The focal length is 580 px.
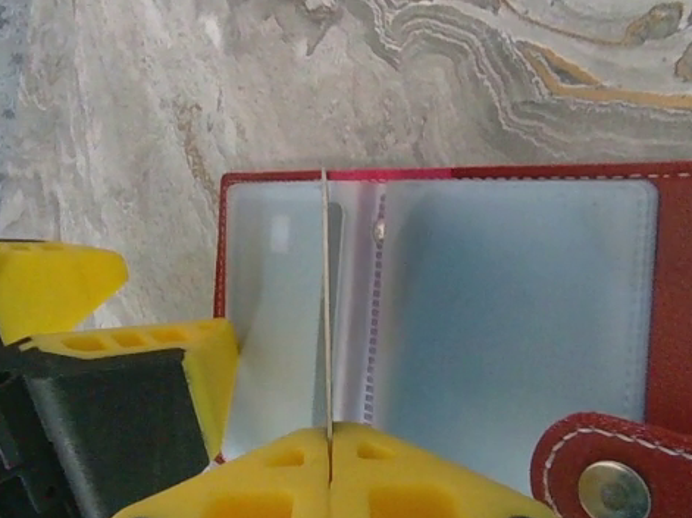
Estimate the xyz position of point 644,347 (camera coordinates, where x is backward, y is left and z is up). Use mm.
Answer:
(-101, -52, -15)

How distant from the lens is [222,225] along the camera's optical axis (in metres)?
0.206

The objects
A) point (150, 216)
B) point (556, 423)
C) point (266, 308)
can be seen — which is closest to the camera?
point (556, 423)

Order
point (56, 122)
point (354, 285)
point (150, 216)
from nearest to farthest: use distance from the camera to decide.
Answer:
point (354, 285), point (150, 216), point (56, 122)

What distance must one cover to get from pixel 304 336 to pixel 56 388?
0.221 feet

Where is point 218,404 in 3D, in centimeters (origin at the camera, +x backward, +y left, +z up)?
(-16.4, 3.7, -4.2)

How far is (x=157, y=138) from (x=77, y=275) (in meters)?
0.072

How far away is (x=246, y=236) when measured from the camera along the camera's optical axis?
18.9 centimetres

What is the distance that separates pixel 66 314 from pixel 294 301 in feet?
0.417

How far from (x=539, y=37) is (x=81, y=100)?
12.21 inches

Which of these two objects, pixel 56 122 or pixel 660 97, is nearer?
pixel 660 97

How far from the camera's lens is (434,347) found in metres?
0.135

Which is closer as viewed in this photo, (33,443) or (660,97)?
(660,97)

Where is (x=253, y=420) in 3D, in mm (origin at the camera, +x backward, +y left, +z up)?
(-187, 30, -52)

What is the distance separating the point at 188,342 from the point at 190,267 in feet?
0.266

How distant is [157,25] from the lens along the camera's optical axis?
0.872ft

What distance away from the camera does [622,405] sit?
104 mm

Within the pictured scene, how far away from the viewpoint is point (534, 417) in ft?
0.382

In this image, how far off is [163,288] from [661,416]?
0.203 m

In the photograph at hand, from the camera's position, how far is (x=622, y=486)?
93mm

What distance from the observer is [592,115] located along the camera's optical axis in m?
0.114

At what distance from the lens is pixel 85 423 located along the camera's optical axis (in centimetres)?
13.3
